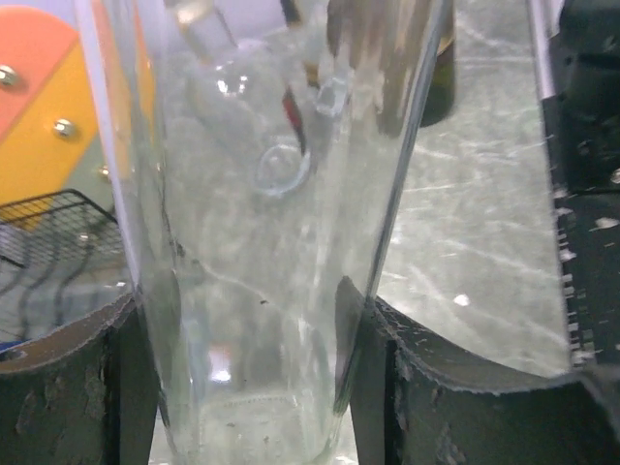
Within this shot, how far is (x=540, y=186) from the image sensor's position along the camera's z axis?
389 millimetres

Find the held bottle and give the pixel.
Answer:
(264, 243)

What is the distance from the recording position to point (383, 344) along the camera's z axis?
0.09m

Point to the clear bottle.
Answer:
(255, 194)

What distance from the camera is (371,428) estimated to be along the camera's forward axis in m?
0.10

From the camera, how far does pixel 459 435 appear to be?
0.06 metres

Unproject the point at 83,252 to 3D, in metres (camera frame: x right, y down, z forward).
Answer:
(-0.294, 0.026, 0.521)

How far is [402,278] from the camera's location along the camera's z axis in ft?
1.25

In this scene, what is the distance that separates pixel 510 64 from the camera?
1.548ft

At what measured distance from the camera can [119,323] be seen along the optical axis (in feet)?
0.30

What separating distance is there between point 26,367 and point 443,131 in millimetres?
451

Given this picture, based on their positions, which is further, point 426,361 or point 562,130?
point 562,130

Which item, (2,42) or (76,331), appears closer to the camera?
(76,331)

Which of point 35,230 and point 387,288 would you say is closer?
point 387,288

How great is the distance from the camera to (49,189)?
44.0cm

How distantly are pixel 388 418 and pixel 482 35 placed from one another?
0.53m

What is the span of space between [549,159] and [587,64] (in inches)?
3.22

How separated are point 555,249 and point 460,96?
0.658 feet

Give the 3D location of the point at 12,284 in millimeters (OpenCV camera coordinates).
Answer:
(-400, 70, 527)
